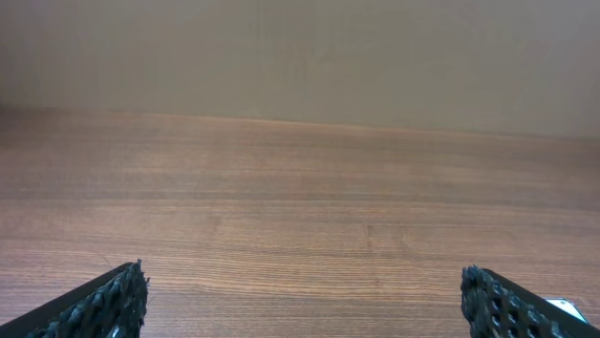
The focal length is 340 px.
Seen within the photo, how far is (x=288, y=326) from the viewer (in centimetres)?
27.7

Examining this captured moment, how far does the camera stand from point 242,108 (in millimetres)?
626

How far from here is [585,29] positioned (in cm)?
53.8

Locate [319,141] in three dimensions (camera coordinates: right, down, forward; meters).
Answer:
(0.033, -0.046, 0.567)

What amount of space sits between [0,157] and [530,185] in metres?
0.75

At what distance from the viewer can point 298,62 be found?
578 millimetres

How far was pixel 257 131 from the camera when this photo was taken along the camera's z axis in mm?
587

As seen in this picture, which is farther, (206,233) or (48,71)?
(48,71)

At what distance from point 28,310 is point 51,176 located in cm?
21.8

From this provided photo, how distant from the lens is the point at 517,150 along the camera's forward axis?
0.57 meters

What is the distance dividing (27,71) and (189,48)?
0.29m

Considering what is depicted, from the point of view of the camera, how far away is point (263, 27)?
0.55 m

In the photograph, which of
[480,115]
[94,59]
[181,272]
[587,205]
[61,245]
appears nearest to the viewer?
[181,272]

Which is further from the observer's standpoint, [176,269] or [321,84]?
[321,84]

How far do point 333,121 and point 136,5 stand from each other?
0.38 meters

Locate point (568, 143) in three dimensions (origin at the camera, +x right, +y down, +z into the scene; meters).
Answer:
(0.505, -0.048, 0.616)

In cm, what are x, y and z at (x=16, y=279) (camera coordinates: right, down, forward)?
(-24.8, 9.7, 30.5)

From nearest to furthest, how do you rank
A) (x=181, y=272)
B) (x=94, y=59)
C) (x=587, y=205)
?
(x=181, y=272), (x=587, y=205), (x=94, y=59)

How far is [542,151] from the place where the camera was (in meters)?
0.58

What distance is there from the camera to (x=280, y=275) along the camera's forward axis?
32.1 cm

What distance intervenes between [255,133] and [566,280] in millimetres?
457

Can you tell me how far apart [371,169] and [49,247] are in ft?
1.29

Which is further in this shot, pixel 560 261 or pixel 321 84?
pixel 321 84
